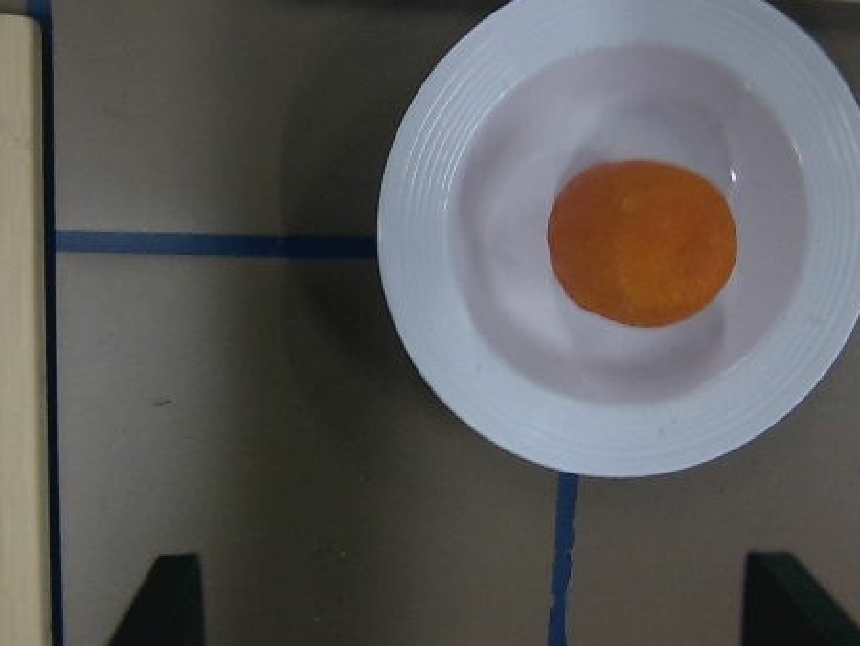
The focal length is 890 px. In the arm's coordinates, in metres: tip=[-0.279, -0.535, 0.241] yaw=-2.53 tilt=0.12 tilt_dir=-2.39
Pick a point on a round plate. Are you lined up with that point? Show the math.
Round plate: at (613, 64)
Spot straight below the gripper: (361, 333)
Error right in the image: about 0.109 m
Error up in the image: about 0.118 m
Image right, in the arm's axes = (cos(yaw), sin(yaw)) = (cos(-2.53), sin(-2.53)) = (-0.819, -0.574)
Image up, in the arm's axes = (-sin(yaw), cos(yaw)) = (0.574, -0.819)
Move = error right * image right + error up * image up = 0.109 * (-0.819, -0.574) + 0.118 * (0.574, -0.819) = (-0.022, -0.159) m
Target = tip + move = (-0.279, -0.535) + (-0.022, -0.159) = (-0.301, -0.694) m
Length of the move = sqrt((-0.022)^2 + (-0.159)^2) = 0.161 m
Lined up (within 0.02 m)? 0.161 >= 0.02, so no
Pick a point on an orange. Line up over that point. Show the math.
Orange: at (640, 227)
Spot straight below the gripper: (361, 333)
Error right in the image: about 0.102 m
Error up in the image: about 0.050 m
Image right, in the arm's axes = (cos(yaw), sin(yaw)) = (cos(-2.53), sin(-2.53)) = (-0.819, -0.574)
Image up, in the arm's axes = (-sin(yaw), cos(yaw)) = (0.574, -0.819)
Move = error right * image right + error up * image up = 0.102 * (-0.819, -0.574) + 0.050 * (0.574, -0.819) = (-0.055, -0.099) m
Target = tip + move = (-0.279, -0.535) + (-0.055, -0.099) = (-0.334, -0.634) m
Length of the move = sqrt((-0.055)^2 + (-0.099)^2) = 0.113 m
Lined up before the move (within 0.02 m)? 0.113 >= 0.02, so no
